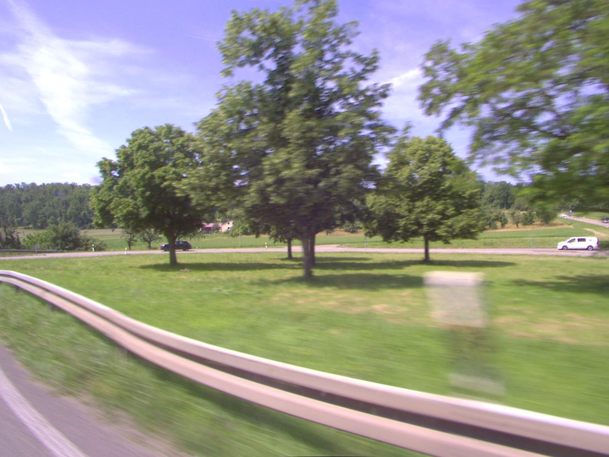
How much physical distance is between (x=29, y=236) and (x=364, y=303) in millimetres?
76123

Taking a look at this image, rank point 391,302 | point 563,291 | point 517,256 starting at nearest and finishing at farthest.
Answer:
point 391,302
point 563,291
point 517,256

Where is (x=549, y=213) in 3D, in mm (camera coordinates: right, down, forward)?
(12535, -723, 18379)

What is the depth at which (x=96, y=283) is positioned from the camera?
42.5ft

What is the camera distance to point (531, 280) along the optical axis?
20.6 m

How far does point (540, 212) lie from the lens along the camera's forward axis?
61.6ft

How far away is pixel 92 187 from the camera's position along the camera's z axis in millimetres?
29368

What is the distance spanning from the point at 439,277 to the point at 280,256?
29.7m

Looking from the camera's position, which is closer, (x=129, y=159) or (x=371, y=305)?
(x=371, y=305)

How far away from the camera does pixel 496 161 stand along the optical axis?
1316cm

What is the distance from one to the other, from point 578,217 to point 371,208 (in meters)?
18.9

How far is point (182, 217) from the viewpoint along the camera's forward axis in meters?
29.0

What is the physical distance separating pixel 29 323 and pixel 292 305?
5899 mm

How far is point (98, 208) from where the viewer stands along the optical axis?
26912 mm

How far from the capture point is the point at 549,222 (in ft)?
61.6

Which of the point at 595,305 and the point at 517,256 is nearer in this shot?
the point at 595,305

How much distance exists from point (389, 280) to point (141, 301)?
1301cm

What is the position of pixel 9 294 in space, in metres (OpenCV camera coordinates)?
(-7.06, 1.52, 9.39)

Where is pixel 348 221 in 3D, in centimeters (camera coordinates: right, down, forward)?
(341, -54, 2851)

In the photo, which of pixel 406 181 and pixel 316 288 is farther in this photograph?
pixel 406 181

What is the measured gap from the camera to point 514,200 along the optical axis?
67.0 feet

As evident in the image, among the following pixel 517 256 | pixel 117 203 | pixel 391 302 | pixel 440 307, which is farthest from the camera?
pixel 517 256

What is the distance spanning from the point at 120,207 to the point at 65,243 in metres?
51.3
